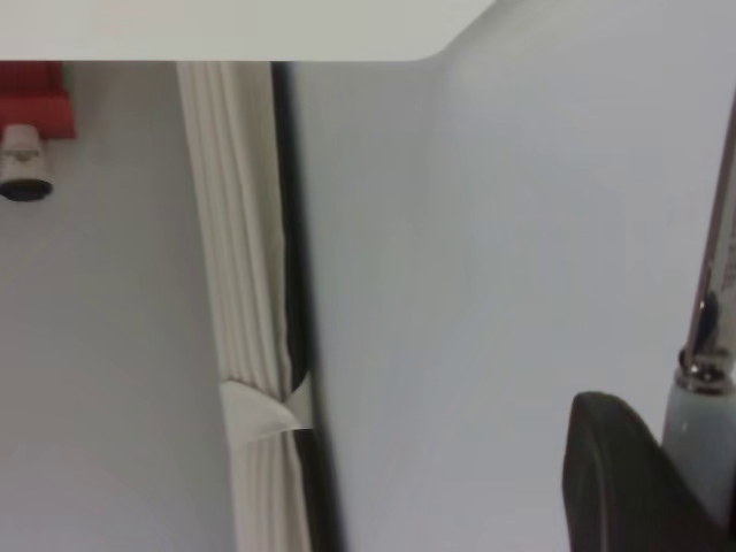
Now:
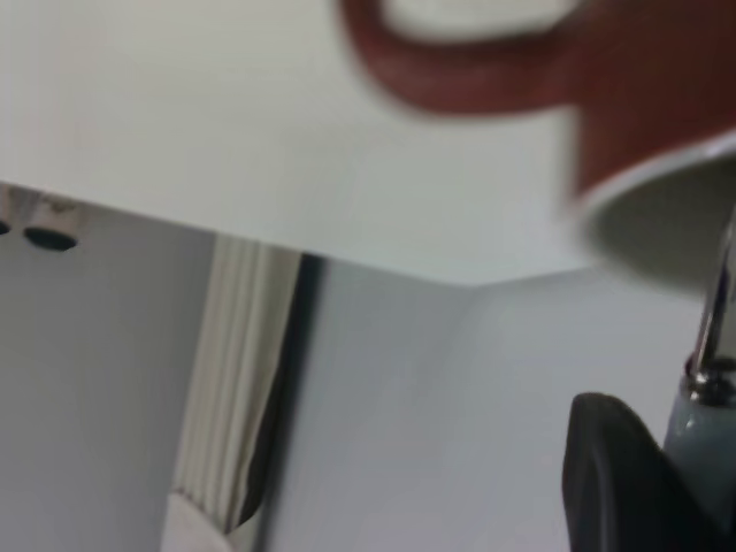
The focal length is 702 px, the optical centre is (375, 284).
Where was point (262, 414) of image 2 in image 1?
[282, 285]
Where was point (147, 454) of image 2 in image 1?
[190, 370]
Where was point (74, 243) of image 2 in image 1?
[49, 187]
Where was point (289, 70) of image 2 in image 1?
out of view
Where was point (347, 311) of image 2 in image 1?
[330, 153]
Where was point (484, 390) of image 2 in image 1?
[475, 144]
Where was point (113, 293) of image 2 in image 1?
[105, 229]
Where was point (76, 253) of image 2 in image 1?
[56, 199]
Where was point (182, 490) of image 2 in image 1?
[231, 377]
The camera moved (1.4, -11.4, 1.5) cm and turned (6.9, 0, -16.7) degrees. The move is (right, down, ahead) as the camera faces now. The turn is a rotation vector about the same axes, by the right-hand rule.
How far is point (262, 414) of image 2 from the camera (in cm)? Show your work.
In image 1: (282, 285)
Lens distortion: small
Corrected for the turn = (282, 285) rotated by (-6.9, 0, 16.7) degrees = (273, 342)
Parallax in y = 342 − 414 = -72 px
Pixels from centre = 342 − 284 = 58 px
Depth = (focal length × move down − pixels from centre × move ahead) / parallax = (702 × (-11.4) − 58 × 1.5) / (-72) = (-8002.8 − 87) / (-72) = -8089.8 / (-72) = 112.4 cm
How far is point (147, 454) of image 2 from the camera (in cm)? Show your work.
In image 1: (190, 370)
Lens distortion: small
Corrected for the turn = (190, 370) rotated by (-6.9, 0, 16.7) degrees = (157, 398)
Parallax in y = 398 − 454 = -56 px
Pixels from centre = 398 − 284 = 114 px
Depth = (focal length × move down − pixels from centre × move ahead) / parallax = (702 × (-11.4) − 114 × 1.5) / (-56) = (-8002.8 − 171) / (-56) = -8173.8 / (-56) = 146.0 cm
